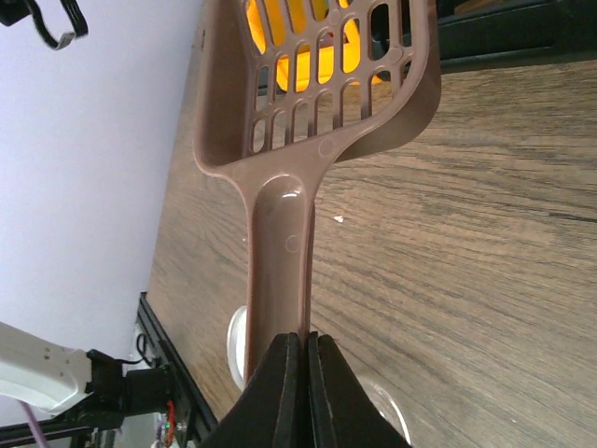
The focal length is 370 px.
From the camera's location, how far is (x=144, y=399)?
515 mm

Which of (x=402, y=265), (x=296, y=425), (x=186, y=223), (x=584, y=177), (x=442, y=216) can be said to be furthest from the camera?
(x=186, y=223)

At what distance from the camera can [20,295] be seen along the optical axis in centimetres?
68.8

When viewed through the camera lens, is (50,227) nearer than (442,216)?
No

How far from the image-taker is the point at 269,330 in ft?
0.331

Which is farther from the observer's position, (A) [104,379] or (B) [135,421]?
(B) [135,421]

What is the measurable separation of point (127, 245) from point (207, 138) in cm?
72.8

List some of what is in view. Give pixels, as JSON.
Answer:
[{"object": "brown slotted scoop", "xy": [317, 84]}]

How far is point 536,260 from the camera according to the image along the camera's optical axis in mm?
175

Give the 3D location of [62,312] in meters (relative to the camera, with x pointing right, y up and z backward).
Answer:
(-0.477, -0.180, -0.735)

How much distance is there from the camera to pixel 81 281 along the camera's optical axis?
742mm

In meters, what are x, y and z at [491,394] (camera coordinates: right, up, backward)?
(0.100, -0.087, -0.184)

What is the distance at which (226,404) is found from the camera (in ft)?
1.369

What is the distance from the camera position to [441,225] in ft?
0.721

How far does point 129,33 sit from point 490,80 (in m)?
0.724

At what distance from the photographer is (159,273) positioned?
0.705 meters

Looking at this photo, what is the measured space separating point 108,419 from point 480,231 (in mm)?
516

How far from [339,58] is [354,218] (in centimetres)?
17.0
